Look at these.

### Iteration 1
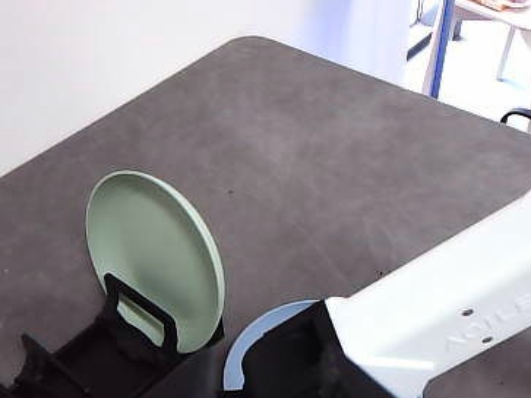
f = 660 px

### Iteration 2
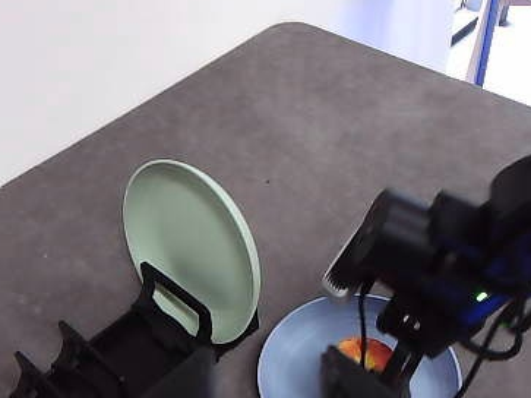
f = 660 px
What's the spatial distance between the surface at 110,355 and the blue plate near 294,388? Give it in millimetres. 199
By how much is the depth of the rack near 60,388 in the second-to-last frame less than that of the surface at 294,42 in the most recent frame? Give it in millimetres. 514
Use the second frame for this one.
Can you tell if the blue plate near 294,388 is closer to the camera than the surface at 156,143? yes
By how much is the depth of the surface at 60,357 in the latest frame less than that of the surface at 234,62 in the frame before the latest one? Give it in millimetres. 501
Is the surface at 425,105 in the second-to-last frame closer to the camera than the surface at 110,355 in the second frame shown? no
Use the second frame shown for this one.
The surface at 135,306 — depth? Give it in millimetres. 722
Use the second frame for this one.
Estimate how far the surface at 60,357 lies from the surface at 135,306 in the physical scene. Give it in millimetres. 94
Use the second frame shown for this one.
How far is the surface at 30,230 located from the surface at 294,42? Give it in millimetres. 570
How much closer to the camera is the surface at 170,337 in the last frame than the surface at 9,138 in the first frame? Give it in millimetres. 241
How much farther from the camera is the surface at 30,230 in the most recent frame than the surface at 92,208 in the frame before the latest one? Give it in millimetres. 147
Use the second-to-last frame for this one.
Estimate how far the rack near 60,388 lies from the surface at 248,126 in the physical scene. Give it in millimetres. 507
